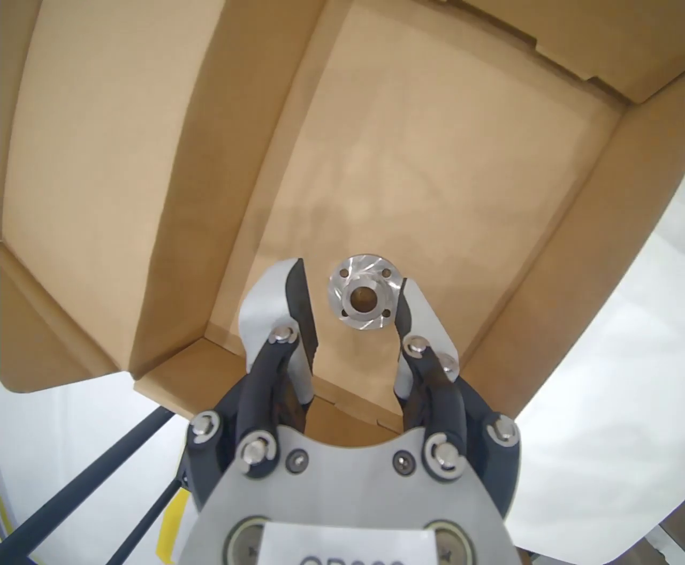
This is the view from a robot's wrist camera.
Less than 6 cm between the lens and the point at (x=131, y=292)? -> no
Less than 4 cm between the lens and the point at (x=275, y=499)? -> no
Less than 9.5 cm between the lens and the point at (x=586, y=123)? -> no
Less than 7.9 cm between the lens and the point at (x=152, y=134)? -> no
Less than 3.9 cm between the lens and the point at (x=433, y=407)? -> no
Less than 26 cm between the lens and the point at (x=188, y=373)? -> yes
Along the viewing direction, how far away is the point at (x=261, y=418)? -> The point at (x=261, y=418) sits 6.8 cm from the camera.
